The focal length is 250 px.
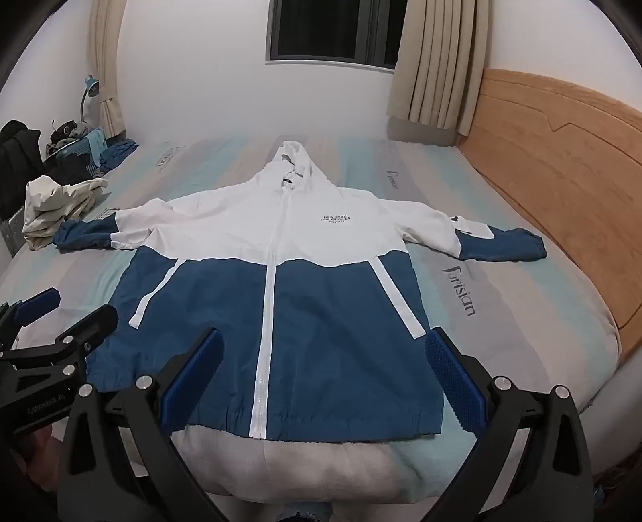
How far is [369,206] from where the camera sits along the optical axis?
0.60 m

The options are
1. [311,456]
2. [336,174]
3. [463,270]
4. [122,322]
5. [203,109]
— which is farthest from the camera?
[203,109]

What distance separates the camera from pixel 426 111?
0.96 metres

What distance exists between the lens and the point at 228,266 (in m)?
0.39

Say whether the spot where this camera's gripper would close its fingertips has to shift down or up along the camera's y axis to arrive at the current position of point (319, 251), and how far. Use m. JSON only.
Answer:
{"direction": "up", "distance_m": 0.054}

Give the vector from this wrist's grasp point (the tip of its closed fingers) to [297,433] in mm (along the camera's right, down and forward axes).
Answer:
(-29, 142, 83)

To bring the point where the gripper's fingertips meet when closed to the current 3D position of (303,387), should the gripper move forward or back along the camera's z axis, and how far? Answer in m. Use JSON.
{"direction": "forward", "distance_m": 0.123}

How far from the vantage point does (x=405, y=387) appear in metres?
0.25

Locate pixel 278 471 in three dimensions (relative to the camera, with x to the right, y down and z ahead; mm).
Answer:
(-46, 211, 181)

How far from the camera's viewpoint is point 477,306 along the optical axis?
0.36 meters

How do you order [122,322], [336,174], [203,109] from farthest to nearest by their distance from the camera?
[203,109] > [336,174] > [122,322]

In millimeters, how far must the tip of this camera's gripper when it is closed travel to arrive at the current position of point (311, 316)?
203

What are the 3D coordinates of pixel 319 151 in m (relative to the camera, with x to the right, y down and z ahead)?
(-0.017, -0.461, 0.970)

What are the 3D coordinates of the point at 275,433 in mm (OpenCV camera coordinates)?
(-51, 179, 210)

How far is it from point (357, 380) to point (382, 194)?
61.9cm

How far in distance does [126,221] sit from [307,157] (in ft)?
1.99

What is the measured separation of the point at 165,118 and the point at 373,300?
146.3 centimetres

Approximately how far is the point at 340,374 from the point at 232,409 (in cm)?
13.2

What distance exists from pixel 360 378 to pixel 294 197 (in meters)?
0.49

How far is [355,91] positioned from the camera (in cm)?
102.7

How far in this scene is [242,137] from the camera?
109.5 cm

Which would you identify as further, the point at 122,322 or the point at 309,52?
the point at 309,52

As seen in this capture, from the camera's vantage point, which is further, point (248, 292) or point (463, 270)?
point (463, 270)

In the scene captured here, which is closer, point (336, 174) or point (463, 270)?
point (463, 270)

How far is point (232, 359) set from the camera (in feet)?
0.89

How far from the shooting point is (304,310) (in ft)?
1.10

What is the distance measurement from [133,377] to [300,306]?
0.26 meters
